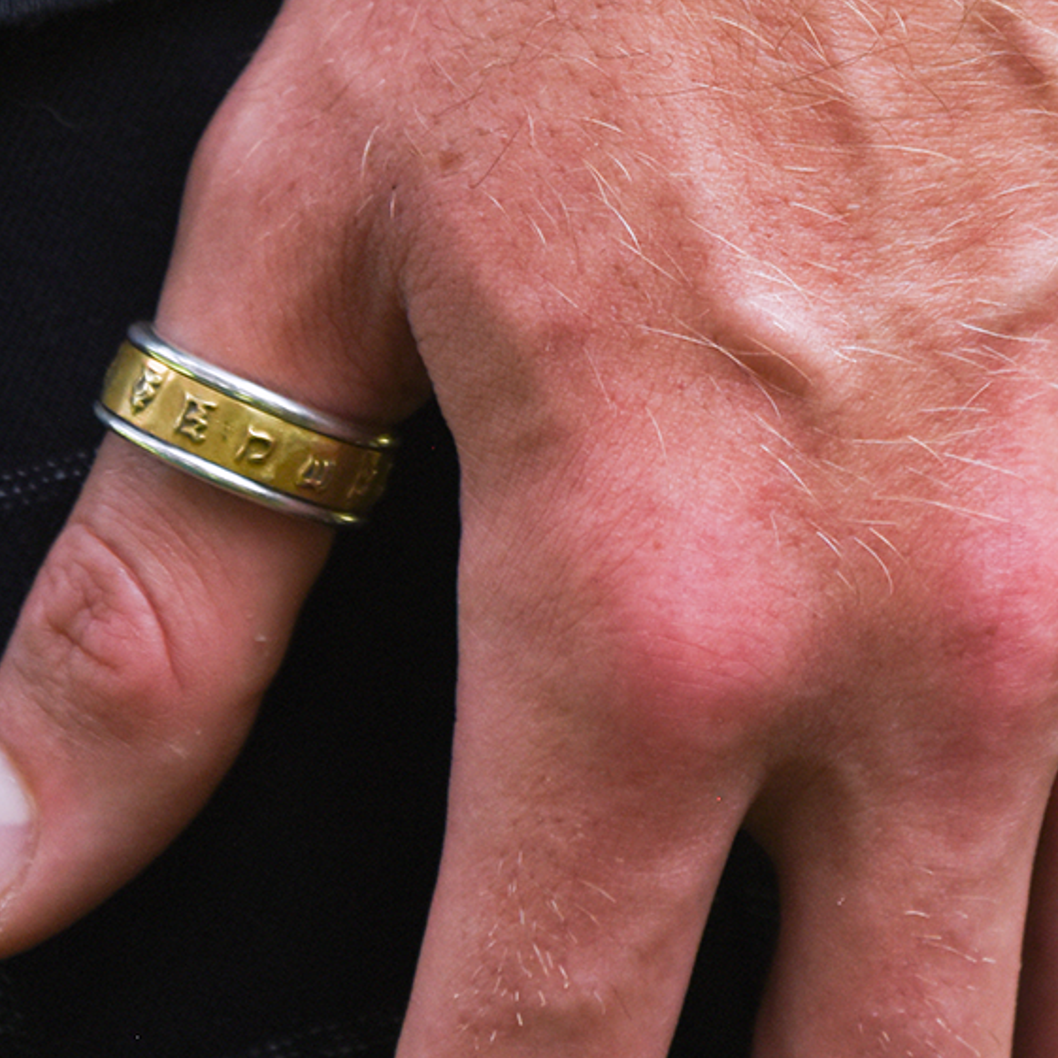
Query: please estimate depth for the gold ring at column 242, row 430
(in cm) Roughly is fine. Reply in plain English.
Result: About 40 centimeters.
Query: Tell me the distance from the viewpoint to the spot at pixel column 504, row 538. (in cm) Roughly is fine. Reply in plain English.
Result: It's about 38 centimeters away.
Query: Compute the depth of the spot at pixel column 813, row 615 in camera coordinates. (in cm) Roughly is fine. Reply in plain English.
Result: Roughly 38 centimeters from the viewpoint.
